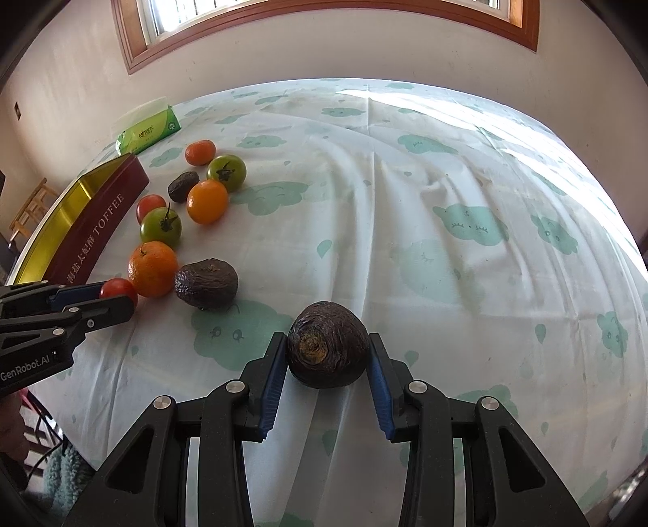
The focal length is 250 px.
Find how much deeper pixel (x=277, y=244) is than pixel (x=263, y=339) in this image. about 3.8 centimeters
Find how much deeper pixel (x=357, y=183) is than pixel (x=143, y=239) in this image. about 4.5 centimeters
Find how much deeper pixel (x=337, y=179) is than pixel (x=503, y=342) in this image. about 9.1 centimeters
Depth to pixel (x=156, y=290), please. about 14.0 centimeters
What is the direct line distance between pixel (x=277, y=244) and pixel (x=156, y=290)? about 9.2 centimeters
